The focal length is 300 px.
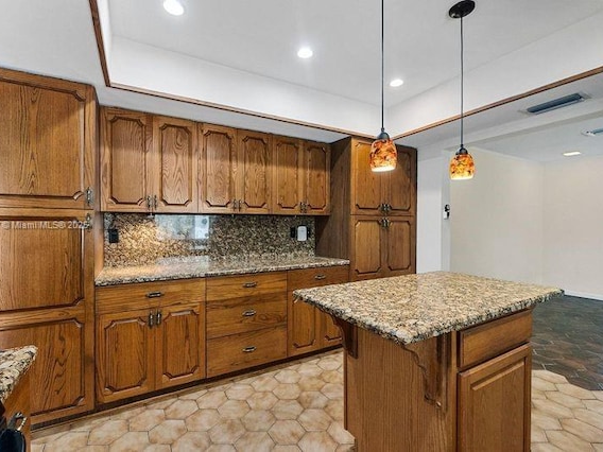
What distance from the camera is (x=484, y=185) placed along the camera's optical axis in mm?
4986

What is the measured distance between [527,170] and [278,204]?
5.08 metres

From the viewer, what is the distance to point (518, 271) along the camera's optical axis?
5.57m

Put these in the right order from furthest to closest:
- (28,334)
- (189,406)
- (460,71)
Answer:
(460,71)
(189,406)
(28,334)

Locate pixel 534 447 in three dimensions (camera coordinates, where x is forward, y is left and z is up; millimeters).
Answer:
(1856, -1375, -1312)

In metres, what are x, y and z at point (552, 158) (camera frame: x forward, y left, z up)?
(5.58, -4.44, 1.19)

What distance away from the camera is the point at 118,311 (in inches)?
82.4

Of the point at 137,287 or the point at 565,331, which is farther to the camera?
the point at 565,331

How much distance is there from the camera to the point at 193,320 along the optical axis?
2.35 m

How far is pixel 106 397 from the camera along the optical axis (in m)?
2.06

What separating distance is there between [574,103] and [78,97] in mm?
3563

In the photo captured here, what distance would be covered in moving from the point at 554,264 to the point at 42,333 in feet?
24.4

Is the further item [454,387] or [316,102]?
[316,102]

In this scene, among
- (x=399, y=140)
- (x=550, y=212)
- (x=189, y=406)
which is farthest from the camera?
(x=550, y=212)

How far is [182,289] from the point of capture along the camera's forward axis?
2307 mm

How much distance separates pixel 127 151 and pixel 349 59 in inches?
74.9

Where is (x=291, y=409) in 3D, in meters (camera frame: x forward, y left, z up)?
(2.18, 0.08, -1.31)

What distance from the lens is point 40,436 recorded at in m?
1.85

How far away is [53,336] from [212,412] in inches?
45.4

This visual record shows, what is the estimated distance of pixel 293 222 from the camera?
354 cm

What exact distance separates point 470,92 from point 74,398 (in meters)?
3.73

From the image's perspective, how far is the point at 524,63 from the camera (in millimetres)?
2271

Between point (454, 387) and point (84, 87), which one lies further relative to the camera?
point (84, 87)
